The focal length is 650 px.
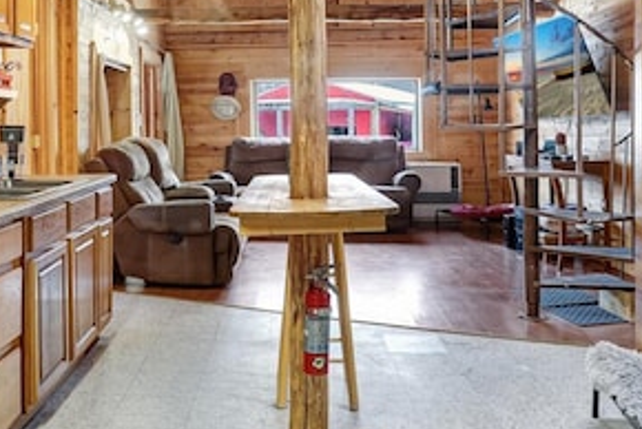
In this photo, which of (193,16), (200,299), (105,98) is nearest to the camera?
(200,299)

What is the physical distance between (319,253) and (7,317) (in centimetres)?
108

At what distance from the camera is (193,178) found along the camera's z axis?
8.75 meters

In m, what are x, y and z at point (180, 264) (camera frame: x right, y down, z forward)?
(-1.01, 0.34, 4.60)

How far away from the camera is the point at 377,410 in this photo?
277 centimetres

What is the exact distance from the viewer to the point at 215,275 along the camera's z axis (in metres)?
4.68

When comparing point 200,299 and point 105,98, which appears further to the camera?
point 105,98

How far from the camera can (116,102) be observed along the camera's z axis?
21.0 ft

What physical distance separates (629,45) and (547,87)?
107 cm

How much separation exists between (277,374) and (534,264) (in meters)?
2.02

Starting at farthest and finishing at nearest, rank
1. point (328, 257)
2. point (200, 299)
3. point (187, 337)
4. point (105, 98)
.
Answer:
1. point (105, 98)
2. point (200, 299)
3. point (187, 337)
4. point (328, 257)

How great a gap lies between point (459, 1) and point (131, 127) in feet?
12.8

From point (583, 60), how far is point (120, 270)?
388cm

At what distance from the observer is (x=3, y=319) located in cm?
211

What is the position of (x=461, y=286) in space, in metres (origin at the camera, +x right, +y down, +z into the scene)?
(0.98, 0.48, 4.91)

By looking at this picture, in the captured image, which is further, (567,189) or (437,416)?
(567,189)

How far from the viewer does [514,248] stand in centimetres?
637

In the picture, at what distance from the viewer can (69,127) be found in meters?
4.70

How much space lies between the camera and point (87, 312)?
3.06m

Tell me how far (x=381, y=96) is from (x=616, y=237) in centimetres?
440

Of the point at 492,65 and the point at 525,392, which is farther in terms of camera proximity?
the point at 492,65

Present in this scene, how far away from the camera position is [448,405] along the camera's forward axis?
9.27 ft

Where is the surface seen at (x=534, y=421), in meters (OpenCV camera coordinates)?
(0.79, 0.76, 2.72)
